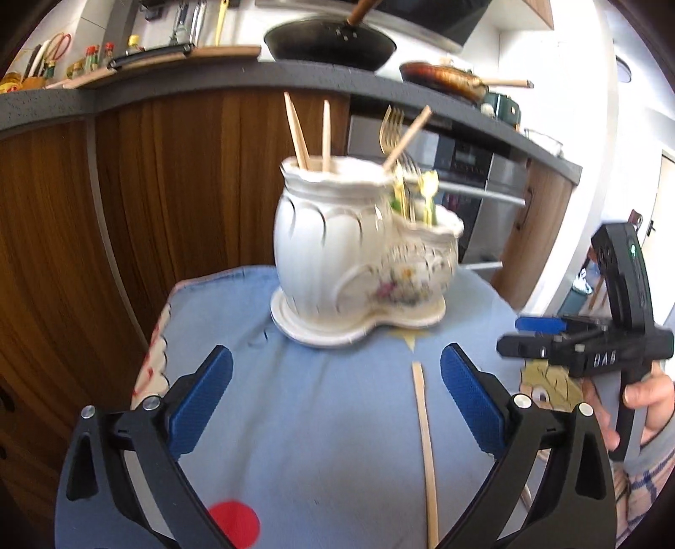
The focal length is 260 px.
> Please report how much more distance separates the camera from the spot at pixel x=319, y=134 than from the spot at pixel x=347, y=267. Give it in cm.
22.2 centimetres
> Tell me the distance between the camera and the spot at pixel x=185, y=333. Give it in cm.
20.5 centimetres
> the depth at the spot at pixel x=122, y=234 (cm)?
36.5 centimetres
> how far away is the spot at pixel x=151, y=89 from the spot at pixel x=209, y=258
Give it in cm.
33.2 centimetres
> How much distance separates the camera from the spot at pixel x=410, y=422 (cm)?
17.0 centimetres
